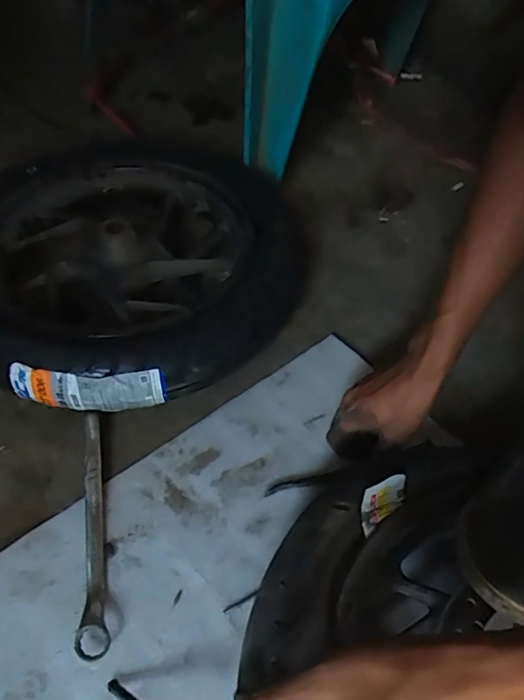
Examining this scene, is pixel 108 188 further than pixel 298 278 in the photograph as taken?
Yes

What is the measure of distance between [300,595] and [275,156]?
68.5 centimetres

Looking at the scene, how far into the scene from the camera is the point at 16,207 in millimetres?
807

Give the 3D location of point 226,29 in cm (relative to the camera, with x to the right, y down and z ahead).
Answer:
(-8.3, -69.9, 127.4)

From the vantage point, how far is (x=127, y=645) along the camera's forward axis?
0.492 m

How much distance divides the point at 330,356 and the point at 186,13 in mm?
950

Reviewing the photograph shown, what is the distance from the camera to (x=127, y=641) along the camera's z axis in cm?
49.4

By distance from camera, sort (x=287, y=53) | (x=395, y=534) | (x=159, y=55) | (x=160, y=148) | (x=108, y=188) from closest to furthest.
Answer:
(x=395, y=534), (x=287, y=53), (x=108, y=188), (x=160, y=148), (x=159, y=55)

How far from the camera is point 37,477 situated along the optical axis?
61.6cm

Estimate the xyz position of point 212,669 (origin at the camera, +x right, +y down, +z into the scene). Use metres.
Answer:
(-0.049, 0.314, 0.473)

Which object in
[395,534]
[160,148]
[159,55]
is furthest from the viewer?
[159,55]

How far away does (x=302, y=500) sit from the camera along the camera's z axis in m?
0.590

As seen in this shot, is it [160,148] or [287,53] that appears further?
[160,148]

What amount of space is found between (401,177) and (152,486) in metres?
0.715

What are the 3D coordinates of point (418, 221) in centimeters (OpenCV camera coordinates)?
(26.7, -21.2, 94.9)

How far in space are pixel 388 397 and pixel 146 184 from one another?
55.0cm

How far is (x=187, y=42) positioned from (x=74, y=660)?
1238 mm

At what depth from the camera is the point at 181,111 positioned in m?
1.130

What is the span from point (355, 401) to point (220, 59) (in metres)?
0.987

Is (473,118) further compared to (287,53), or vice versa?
(473,118)

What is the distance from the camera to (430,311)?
78.0 cm

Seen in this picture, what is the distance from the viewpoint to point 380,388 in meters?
0.552

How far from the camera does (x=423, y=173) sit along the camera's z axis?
0.998 meters
